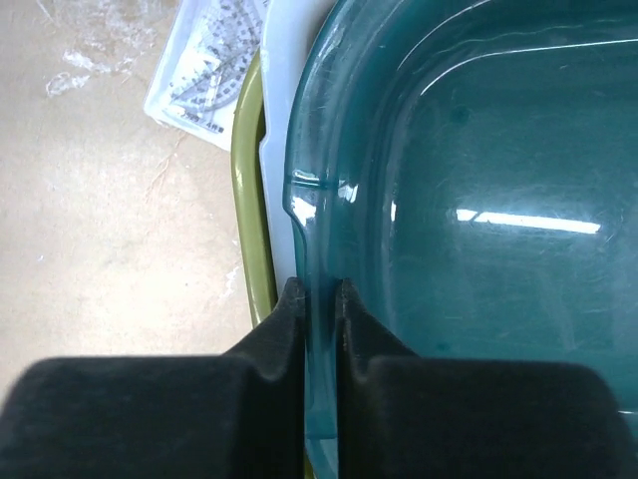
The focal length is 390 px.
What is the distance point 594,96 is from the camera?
7.01 inches

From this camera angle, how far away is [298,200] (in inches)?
5.24

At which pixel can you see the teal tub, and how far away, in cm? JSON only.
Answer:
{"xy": [478, 200], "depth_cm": 19.1}

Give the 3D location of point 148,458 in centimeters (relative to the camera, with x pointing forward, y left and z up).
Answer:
(3.0, 1.4, -1.7)

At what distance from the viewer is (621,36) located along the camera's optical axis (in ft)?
0.56

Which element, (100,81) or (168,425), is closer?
(168,425)

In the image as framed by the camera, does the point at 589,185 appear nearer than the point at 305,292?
No

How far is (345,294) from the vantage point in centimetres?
12.3

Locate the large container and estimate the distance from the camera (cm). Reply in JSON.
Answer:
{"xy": [244, 209], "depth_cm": 14.0}

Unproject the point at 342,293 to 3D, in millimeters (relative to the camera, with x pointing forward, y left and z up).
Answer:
(124, -5, -15)

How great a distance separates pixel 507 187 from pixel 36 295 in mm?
352

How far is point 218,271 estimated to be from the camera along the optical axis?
0.32m

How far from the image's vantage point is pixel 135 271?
314mm

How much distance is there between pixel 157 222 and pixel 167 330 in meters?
0.09

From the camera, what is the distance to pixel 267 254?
0.14 metres

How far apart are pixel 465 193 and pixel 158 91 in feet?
0.77

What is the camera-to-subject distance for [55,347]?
32.1 centimetres
